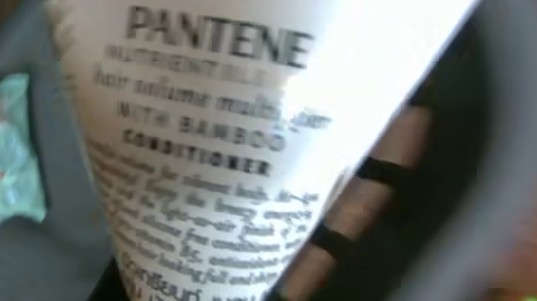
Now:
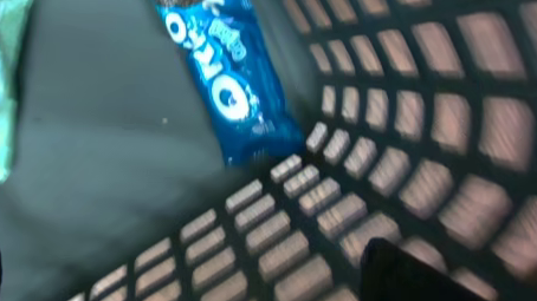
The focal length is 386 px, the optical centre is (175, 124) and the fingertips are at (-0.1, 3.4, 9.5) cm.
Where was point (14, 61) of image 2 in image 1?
[28, 132]
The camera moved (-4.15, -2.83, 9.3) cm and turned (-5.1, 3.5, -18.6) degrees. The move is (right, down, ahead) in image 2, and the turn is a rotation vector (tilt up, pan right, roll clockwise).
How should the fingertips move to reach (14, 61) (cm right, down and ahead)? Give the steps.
In image 1: (28, 132)
Lens distortion: small, but the shift is too small to rely on once the turn is undone
Estimated depth ~ 24.6 cm
Right of the camera = (x - centre x) * depth / focal length = (14 - 175) * 24.6 / 386 = -10.3 cm
Down from the camera = (y - centre y) * depth / focal length = (61 - 124) * 24.6 / 386 = -4.0 cm
From the fingertips = (right, down, depth) - fingertips = (-10.3, -4.0, 24.6) - (-0.1, 3.4, 9.5) = (-10.2, -7.4, 15.1) cm
Is that point where the fingertips would close? no
